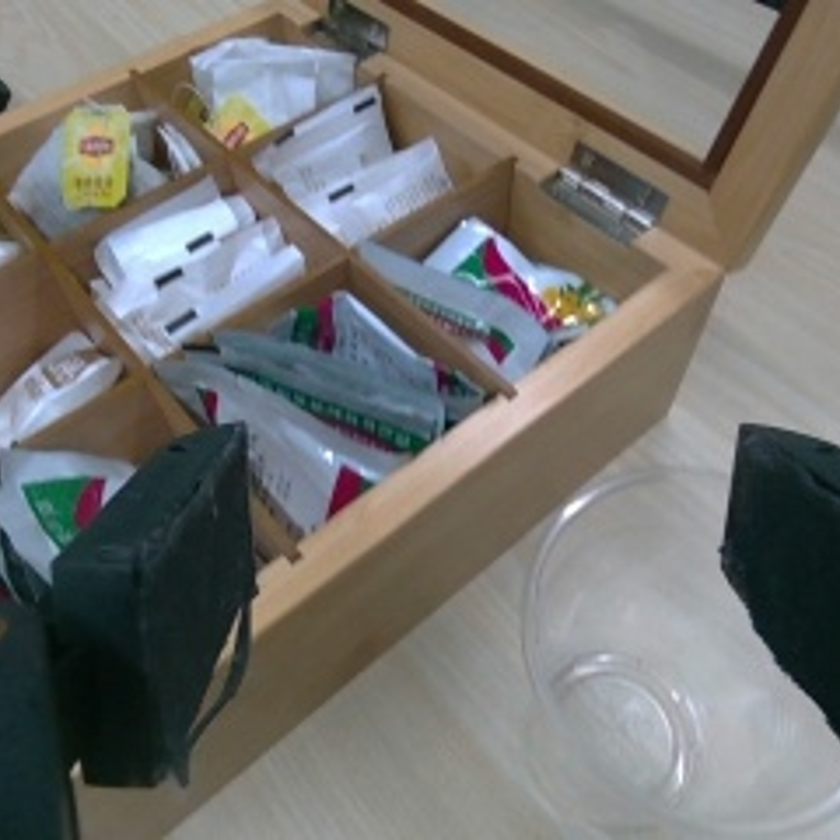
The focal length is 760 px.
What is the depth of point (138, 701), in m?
0.07
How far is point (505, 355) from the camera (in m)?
0.22
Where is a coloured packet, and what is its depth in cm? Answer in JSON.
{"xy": [337, 327], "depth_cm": 22.5}
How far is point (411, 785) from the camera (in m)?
0.21
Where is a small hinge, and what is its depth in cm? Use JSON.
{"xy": [621, 204], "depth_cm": 24.3}
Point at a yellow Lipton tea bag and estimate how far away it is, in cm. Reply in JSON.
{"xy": [96, 127], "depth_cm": 24.9}
